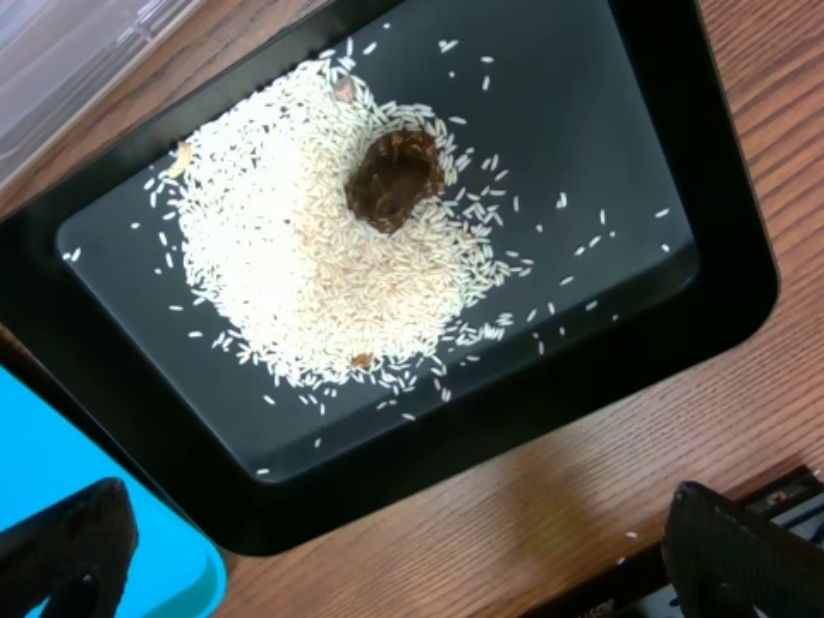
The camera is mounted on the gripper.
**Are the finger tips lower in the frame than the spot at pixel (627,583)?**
No

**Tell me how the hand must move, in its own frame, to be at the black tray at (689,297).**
133 mm to the right, then 31 mm down, then 163 mm forward

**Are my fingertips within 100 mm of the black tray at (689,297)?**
No

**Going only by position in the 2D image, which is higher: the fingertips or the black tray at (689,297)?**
The black tray at (689,297)

